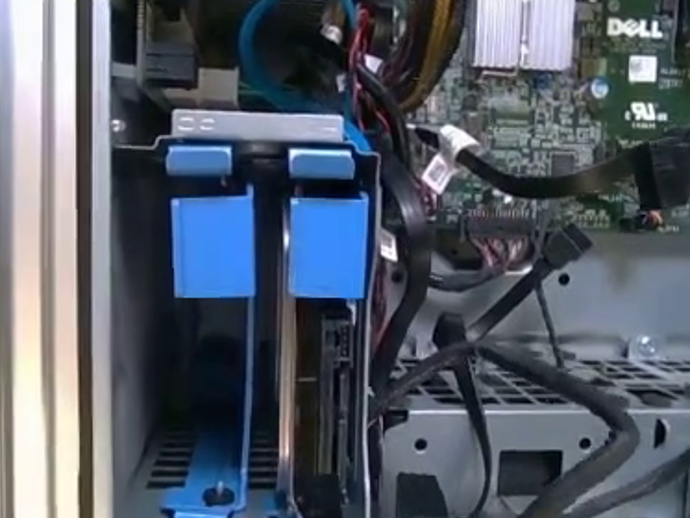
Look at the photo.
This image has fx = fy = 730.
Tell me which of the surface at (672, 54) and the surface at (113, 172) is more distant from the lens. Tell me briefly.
I think the surface at (672, 54).
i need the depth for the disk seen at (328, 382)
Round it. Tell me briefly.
I'd estimate 20 cm.
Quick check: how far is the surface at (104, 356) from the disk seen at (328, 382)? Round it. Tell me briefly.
Best guess: 6 cm.
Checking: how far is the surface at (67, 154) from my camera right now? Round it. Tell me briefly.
Depth: 33 cm.
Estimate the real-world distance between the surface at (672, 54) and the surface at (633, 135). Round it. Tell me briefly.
Roughly 4 cm.
